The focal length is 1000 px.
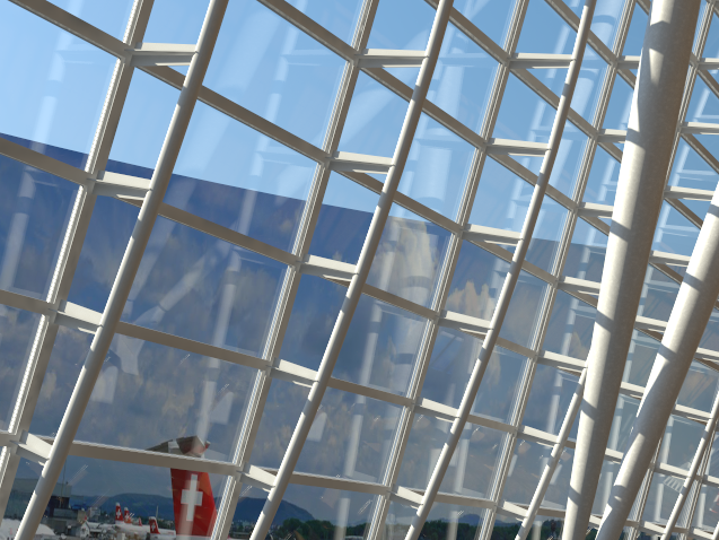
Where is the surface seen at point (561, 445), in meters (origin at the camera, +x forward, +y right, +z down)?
(13.85, 2.80, 2.44)

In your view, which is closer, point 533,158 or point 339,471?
point 339,471

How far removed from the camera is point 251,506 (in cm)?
1038

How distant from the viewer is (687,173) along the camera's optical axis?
58.1 ft

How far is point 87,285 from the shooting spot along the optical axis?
840 cm

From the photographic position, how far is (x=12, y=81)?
25.0 ft

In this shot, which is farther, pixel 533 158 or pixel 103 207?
pixel 533 158

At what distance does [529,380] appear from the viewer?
567 inches

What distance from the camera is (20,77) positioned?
7.66 metres

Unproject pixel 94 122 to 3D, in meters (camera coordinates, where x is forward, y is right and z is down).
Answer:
(8.23, -2.20, -1.22)

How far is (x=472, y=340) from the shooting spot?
13.2 m

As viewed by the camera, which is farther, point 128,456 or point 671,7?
point 671,7

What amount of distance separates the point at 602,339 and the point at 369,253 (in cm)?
419

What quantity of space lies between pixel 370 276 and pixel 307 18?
3.00m

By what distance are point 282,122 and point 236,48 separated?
936 mm

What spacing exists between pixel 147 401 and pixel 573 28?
8237mm

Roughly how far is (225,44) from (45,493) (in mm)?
4294

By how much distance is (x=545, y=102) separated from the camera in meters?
13.7

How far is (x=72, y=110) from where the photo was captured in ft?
26.4

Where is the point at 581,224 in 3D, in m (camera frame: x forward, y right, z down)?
(15.02, 3.30, -0.67)

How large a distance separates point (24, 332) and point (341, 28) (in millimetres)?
4581

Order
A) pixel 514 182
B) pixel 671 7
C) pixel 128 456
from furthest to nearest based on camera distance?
pixel 514 182, pixel 671 7, pixel 128 456

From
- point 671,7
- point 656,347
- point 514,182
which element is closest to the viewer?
point 671,7
